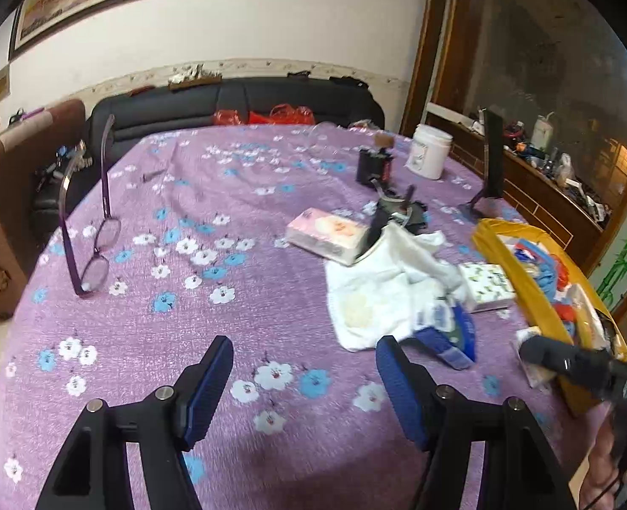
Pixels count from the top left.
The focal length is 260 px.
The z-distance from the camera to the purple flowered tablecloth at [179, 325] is 18.5 centimetres.
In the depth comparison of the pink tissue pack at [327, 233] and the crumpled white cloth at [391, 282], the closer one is the crumpled white cloth.
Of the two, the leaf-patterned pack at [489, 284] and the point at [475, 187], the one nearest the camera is the leaf-patterned pack at [489, 284].
